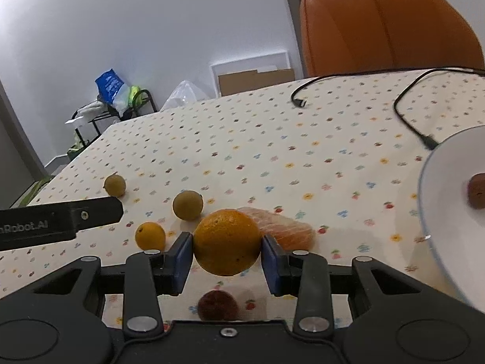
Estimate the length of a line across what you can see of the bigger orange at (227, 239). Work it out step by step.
Actual size ≈ 3.1 cm
Endpoints: (227, 209), (227, 275)
Apparent size = 275 - 209 = 66 px
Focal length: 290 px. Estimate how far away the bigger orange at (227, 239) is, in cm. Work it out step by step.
Distance from the camera = focal length × actual size / apparent size = 290 × 3.1 / 66 = 13.6 cm
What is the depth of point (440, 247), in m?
0.117
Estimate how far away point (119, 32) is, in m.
1.668
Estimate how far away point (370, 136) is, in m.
0.276
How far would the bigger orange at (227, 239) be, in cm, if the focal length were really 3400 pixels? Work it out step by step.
Distance from the camera = focal length × actual size / apparent size = 3400 × 3.1 / 66 = 159.7 cm
